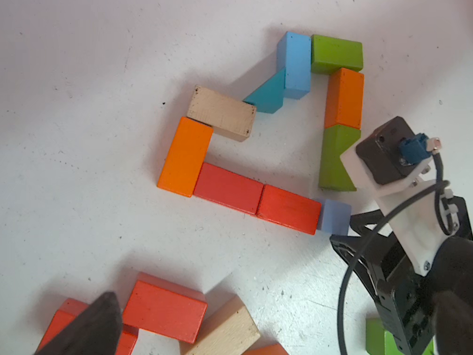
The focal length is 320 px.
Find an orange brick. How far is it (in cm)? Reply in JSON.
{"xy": [185, 157], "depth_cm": 26.7}
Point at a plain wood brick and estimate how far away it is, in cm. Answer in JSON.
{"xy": [222, 113], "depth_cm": 28.5}
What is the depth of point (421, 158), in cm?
20.6
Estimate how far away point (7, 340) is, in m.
0.229
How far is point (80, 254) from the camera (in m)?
0.254
